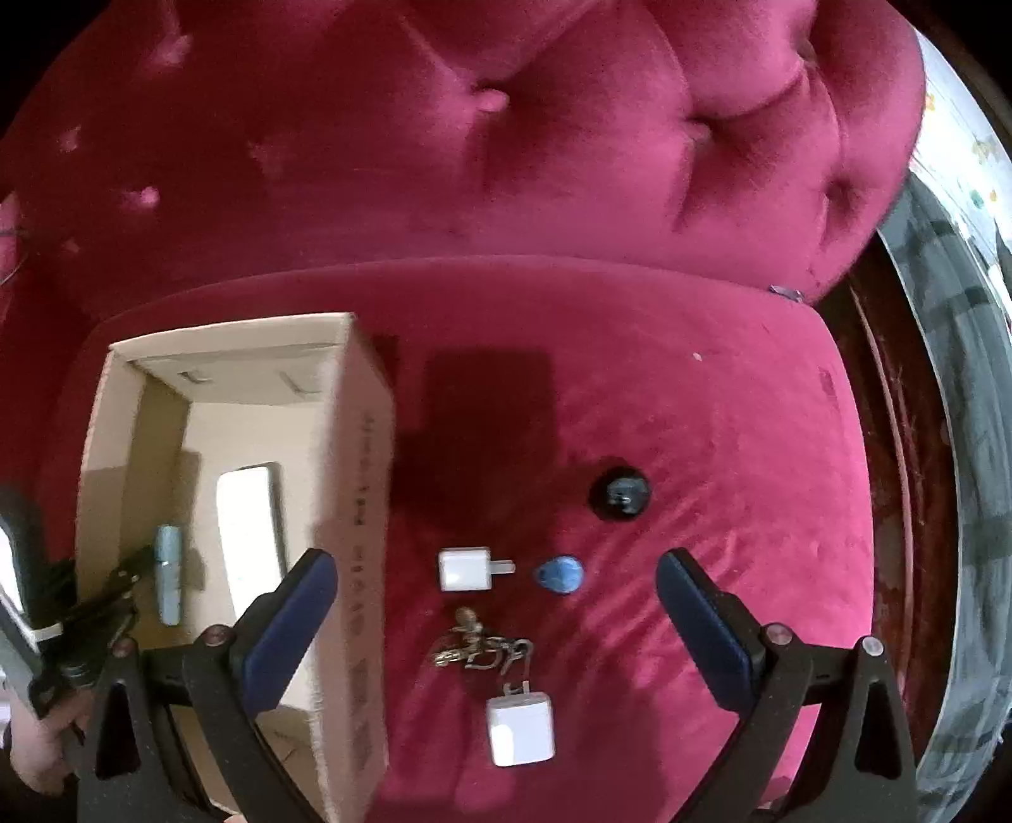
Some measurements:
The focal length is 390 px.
**Question:** How far is the tufted red backrest from me, looking through this camera?
**Answer:** 23.1 centimeters.

**Question:** In the real world, how wide is the blue teardrop tag?
**Answer:** 3.2 centimeters.

**Question:** Which is nearer to the camera, would you say: the blue teardrop tag or the box?
**Answer:** The box.

